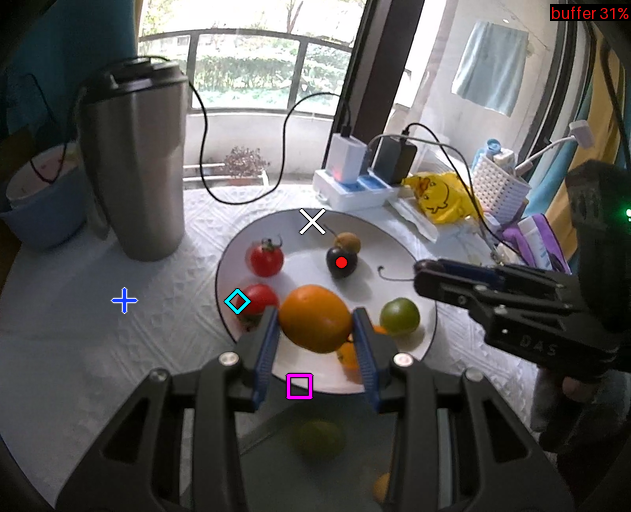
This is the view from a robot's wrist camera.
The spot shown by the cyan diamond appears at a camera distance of 6.0 in.
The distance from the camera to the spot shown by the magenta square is 4.6 in.
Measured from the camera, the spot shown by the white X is 9.4 in away.
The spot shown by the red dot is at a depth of 7.9 in.
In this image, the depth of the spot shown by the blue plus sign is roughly 5.9 in.
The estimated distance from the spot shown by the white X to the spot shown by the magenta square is 6.3 in.
